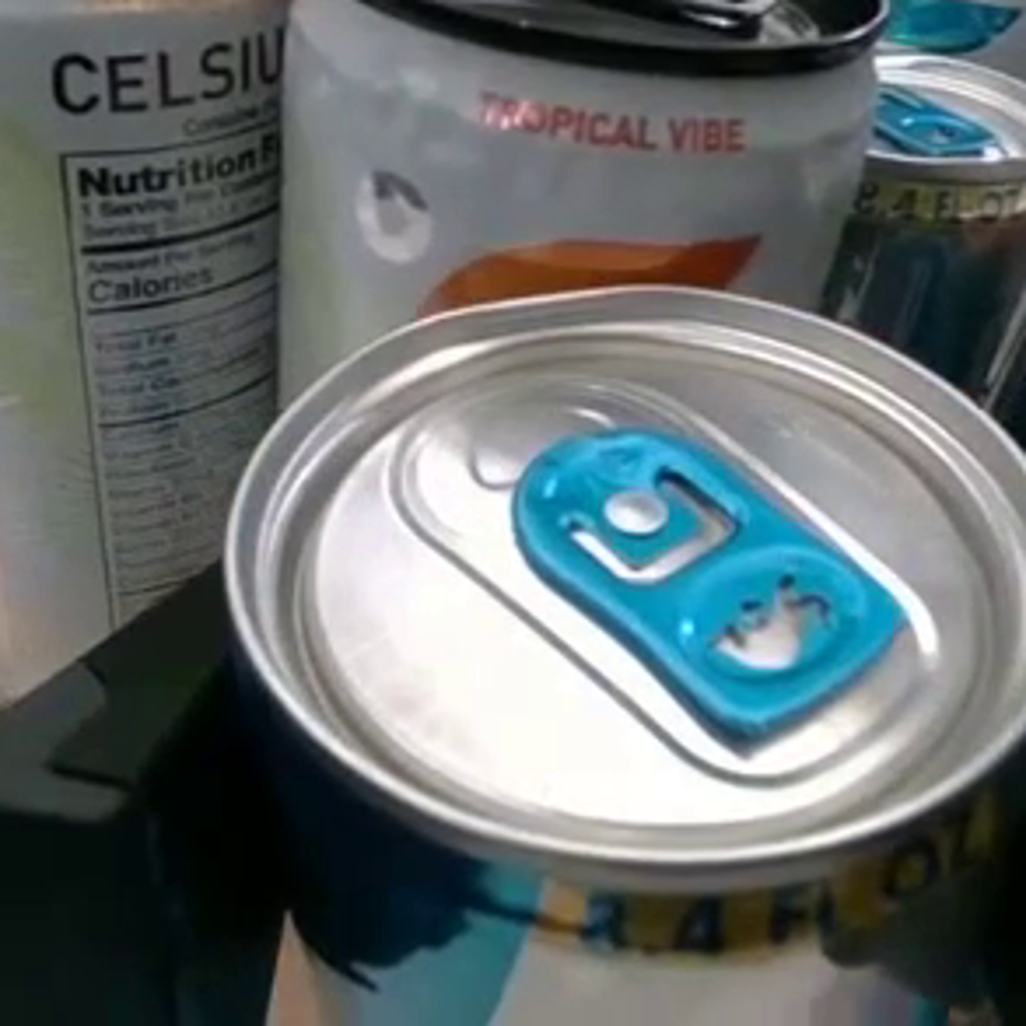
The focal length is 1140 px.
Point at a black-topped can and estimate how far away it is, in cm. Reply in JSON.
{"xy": [583, 78], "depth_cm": 8.5}
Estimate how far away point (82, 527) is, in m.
0.128
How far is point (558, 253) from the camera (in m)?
0.092
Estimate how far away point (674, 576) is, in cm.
6.9
